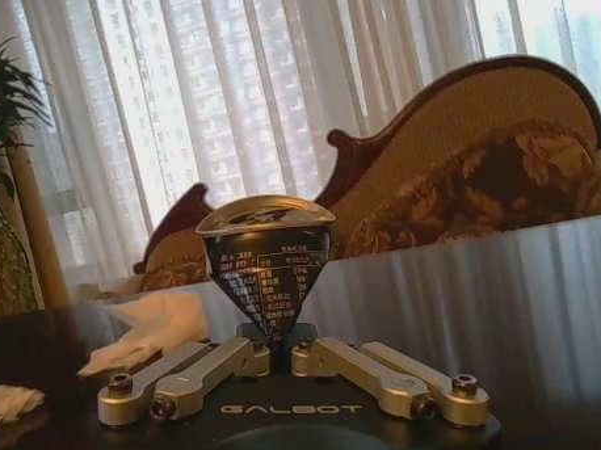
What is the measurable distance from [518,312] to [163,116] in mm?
2375

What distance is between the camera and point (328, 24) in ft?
7.633

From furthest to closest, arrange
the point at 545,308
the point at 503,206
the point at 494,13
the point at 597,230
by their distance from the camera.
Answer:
the point at 494,13
the point at 503,206
the point at 597,230
the point at 545,308

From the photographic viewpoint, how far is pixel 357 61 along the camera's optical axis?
233.9 cm

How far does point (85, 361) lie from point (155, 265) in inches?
58.63

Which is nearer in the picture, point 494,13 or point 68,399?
point 68,399

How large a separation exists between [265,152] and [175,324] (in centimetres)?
208.8

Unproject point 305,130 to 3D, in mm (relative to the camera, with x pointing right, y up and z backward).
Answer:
(19, 447, -2421)

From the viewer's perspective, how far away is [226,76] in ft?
7.965

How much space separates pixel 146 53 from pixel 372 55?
1098 mm

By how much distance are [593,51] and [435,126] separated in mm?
991

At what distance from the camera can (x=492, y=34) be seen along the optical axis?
7.393 ft

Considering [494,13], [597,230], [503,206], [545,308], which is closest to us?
[545,308]

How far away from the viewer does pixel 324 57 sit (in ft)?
7.720

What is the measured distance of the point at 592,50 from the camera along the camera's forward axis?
219.9 centimetres

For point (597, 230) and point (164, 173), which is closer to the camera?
point (597, 230)

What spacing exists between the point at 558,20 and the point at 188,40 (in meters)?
1.624

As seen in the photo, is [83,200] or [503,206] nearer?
[503,206]

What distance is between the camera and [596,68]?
220.9 centimetres

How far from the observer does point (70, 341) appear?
528 mm

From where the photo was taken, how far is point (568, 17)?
86.30 inches

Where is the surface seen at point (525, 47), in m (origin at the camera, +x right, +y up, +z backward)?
(0.938, 0.746, -2.218)

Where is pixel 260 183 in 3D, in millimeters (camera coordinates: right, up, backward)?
(-197, 206, -2494)
